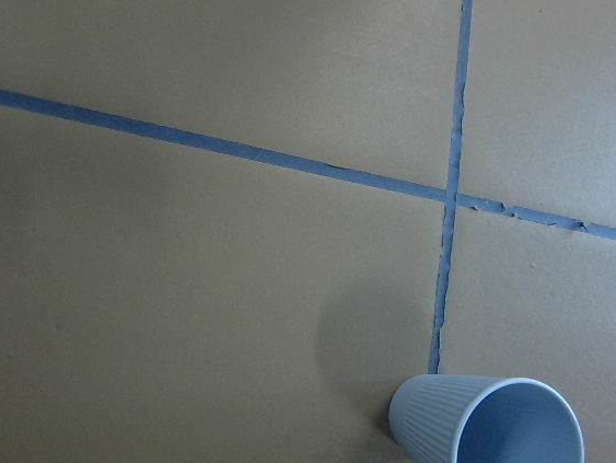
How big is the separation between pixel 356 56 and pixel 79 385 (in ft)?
0.975

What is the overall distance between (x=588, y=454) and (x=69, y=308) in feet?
1.331

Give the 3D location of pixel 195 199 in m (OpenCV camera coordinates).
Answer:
(-0.076, -0.021, 0.343)

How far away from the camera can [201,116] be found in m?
0.350

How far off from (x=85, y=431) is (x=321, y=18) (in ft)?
1.067

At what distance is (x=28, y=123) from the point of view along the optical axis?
320mm

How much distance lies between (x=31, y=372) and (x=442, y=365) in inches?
10.87

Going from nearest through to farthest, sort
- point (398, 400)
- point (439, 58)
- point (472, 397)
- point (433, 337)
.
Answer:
point (472, 397), point (398, 400), point (433, 337), point (439, 58)

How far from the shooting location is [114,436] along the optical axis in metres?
0.314

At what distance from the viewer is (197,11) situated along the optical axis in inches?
14.08

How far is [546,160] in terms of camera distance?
42.6 centimetres

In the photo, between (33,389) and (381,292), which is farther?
(381,292)

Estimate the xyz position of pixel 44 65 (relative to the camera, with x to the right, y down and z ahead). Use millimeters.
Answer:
(-168, -106, 326)

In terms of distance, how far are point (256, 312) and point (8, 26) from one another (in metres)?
0.242

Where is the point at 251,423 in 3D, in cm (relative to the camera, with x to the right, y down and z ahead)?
(-3.7, 12.6, 33.7)

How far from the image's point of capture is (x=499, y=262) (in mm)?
403

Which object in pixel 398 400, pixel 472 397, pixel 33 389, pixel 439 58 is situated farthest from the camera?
pixel 439 58

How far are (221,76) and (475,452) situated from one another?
310mm

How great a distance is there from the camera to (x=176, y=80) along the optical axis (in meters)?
0.348

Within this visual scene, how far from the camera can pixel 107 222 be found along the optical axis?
0.327 m

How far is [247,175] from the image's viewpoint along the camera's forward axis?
355mm
